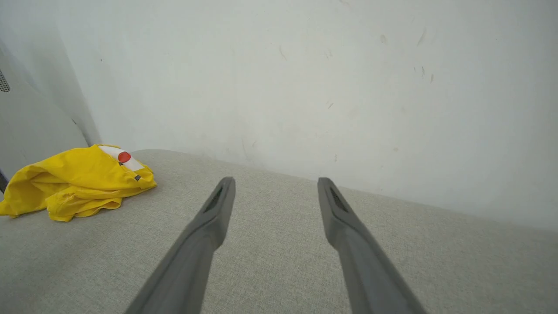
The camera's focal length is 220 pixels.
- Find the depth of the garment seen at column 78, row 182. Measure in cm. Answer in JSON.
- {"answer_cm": 33.0}
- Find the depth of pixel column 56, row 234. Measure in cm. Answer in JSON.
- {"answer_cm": 28.4}
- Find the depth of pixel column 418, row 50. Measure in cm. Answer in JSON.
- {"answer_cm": 38.1}
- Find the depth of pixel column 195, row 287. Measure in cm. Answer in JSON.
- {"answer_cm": 6.3}
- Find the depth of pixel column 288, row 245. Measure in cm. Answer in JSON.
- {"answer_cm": 26.8}
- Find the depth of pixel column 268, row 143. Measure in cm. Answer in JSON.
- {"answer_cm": 59.4}
